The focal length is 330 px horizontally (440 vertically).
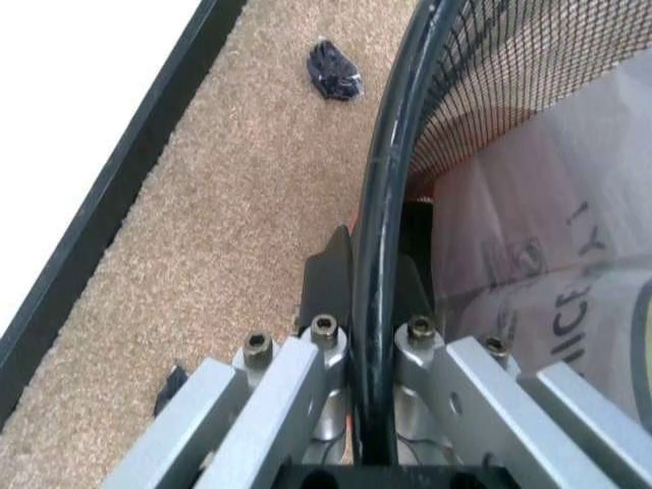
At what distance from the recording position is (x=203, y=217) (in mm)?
334

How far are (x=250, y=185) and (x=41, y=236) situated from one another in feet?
0.563

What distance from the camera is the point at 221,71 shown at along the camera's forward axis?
0.346 meters

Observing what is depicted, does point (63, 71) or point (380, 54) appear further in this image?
point (380, 54)

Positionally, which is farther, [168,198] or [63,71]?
[168,198]

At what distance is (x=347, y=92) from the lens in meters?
0.354

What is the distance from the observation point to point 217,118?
1.124 feet

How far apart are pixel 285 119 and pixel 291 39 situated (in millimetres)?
68

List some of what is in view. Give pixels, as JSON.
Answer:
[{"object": "black rim wire", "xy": [382, 204]}, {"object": "mesh", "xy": [479, 82]}]

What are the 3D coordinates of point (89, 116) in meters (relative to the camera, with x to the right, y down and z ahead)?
(-0.173, -0.073, 0.242)

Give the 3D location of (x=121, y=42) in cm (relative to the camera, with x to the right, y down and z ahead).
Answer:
(-14.7, -11.2, 23.9)

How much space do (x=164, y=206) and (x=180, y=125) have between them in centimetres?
6.4

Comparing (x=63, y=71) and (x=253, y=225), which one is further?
(x=253, y=225)

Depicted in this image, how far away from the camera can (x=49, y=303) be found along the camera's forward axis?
0.285 meters

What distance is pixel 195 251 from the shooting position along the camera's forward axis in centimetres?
33.1

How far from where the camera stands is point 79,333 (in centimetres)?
31.3

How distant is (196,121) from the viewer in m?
0.341

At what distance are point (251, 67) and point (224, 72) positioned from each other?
28mm
